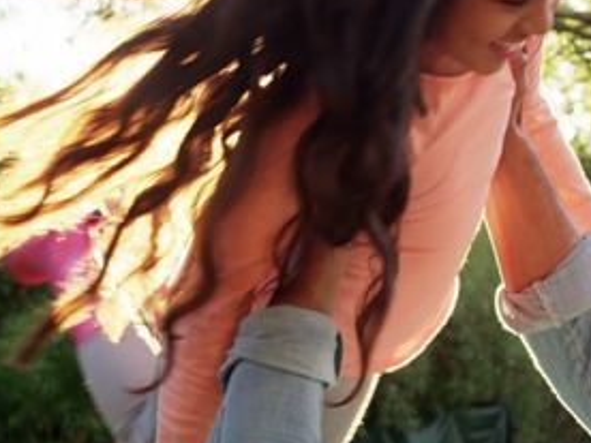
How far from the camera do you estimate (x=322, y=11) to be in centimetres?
173

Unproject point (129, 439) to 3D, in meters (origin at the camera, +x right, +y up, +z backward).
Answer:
(-0.24, -0.32, -2.37)

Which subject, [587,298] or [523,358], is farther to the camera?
[523,358]

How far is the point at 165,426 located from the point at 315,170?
1.53 ft

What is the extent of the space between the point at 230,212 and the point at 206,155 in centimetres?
10

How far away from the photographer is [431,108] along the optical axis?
6.77 feet

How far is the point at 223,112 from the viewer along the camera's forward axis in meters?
1.79

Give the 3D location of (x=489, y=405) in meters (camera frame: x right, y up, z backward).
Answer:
(1.56, -1.49, -12.82)

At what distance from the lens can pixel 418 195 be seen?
6.91 ft

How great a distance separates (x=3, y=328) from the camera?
9833mm

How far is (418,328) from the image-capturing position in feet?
7.47

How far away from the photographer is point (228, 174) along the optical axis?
5.61 feet

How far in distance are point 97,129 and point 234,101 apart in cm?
19

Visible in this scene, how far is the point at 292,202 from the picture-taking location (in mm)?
1719

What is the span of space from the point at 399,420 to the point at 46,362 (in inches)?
120

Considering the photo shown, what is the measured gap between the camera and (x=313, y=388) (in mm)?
1529

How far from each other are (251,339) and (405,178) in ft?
0.87

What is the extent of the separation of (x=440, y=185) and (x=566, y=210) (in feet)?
0.56

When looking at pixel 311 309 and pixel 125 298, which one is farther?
pixel 125 298

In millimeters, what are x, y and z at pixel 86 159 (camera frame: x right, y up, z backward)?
(-243, 72, -1867)

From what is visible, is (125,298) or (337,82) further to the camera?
(125,298)

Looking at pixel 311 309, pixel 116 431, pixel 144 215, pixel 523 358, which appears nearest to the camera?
pixel 311 309

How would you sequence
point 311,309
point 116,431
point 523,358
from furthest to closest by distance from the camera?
point 523,358 > point 116,431 > point 311,309
